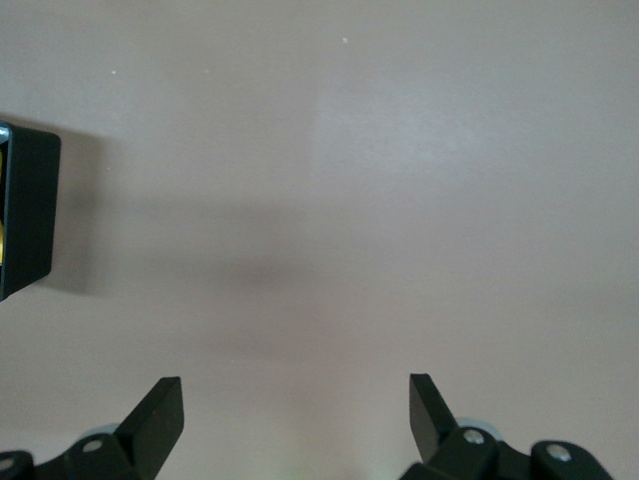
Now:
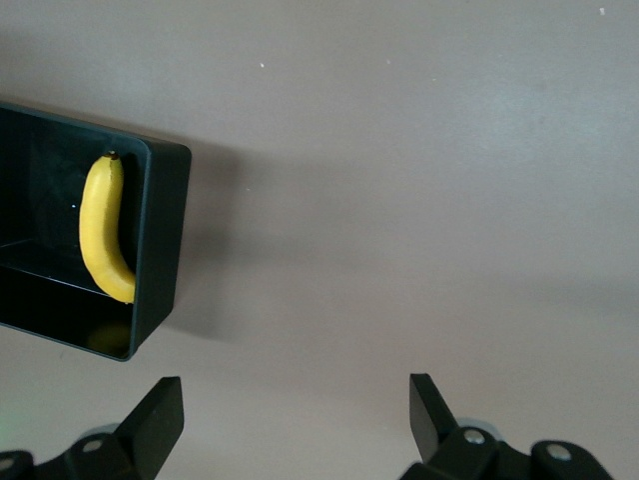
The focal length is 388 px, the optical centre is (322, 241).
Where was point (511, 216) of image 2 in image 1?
[307, 184]
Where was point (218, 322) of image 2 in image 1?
[90, 282]
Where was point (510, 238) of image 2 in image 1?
[309, 201]
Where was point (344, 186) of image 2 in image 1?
[184, 165]
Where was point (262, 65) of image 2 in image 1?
[113, 72]
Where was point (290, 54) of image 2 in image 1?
[135, 65]
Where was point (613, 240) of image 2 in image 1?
[379, 200]
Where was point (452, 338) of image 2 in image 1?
[276, 283]
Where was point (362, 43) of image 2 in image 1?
[188, 58]
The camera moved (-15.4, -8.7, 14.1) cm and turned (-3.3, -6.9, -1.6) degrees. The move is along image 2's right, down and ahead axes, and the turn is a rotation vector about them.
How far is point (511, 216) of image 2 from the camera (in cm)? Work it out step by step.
Match in image 1: (307, 184)
Lens distortion: small
Without the rotation = (307, 184) rotated by (3.3, 6.9, 1.6) degrees = (356, 161)
Disparity in x = 356 - 511 = -155 px
Pixels from centre = 356 - 322 = 34 px
Depth = (focal length × move right - pixels from centre × move ahead) / disparity = (388 × (-15.4) - 34 × 14.1) / (-155) = (-5975.2 - 479.4) / (-155) = -6454.6 / (-155) = 41.6 cm
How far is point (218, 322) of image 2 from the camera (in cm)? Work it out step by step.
Match in image 1: (90, 282)
Lens distortion: small
Without the rotation = (90, 282) rotated by (3.3, 6.9, 1.6) degrees = (150, 252)
Disparity in y = 252 - 322 = -70 px
Pixels from centre = 252 - 241 = 11 px
Depth = (focal length × move down - pixels from centre × move ahead) / disparity = (388 × (-8.7) - 11 × 14.1) / (-70) = (-3375.6 - 155.1) / (-70) = -3530.7 / (-70) = 50.4 cm
